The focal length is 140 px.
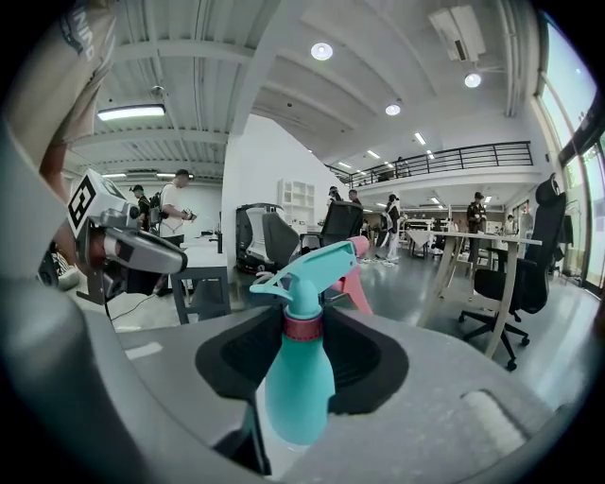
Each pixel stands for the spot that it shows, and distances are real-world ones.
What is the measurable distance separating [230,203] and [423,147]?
28.223ft

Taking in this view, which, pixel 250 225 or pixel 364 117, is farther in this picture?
pixel 364 117

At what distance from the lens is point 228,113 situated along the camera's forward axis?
180.1cm

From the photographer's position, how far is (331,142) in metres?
6.779

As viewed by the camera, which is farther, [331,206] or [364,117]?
[364,117]

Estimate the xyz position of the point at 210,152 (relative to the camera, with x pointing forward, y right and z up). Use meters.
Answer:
(3.031, -2.399, 2.232)

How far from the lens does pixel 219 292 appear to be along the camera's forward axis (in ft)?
3.698

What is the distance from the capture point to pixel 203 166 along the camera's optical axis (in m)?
3.580

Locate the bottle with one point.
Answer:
[297,377]

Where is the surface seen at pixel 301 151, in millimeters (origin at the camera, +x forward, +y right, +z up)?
(3631, -50, 2407)

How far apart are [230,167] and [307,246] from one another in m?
1.970

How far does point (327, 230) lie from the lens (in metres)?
1.354

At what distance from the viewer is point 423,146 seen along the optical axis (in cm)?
506.6

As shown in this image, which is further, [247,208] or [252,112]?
[252,112]

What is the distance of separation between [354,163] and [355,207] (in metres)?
8.049

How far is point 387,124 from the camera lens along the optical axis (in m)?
4.700

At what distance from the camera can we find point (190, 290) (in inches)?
62.12

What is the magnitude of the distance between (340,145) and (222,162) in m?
5.774
